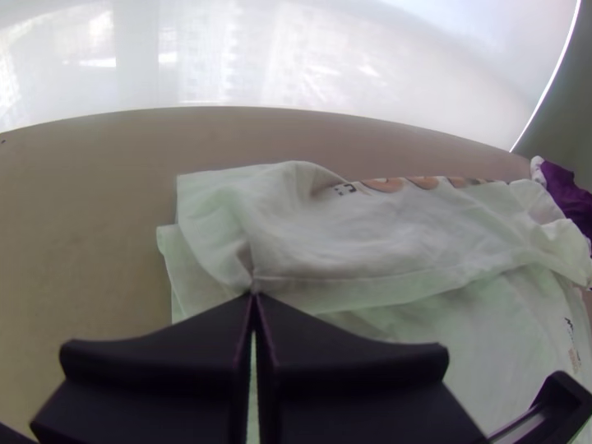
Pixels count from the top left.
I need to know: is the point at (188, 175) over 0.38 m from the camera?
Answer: no
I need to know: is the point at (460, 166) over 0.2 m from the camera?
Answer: yes
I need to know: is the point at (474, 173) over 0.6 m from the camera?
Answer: no
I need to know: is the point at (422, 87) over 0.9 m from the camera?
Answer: no
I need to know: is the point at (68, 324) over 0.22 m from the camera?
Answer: no
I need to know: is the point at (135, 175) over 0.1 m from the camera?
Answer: yes
